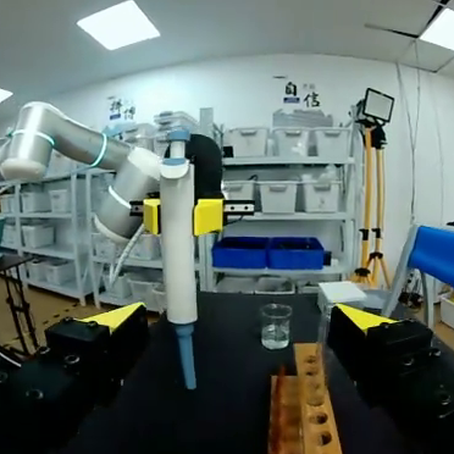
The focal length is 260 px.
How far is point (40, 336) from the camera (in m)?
1.468
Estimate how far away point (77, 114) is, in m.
2.680
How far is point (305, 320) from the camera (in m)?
0.609
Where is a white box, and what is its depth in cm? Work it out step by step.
Pixel: (277, 194)
Edges: (261, 197), (295, 197)
Size in pixels = 295 - 261 = 34 px
True size ≈ 24.7 cm
Depth = focal length * true size / size in pixels = 260 * 24.7 / 34 = 188.9 cm
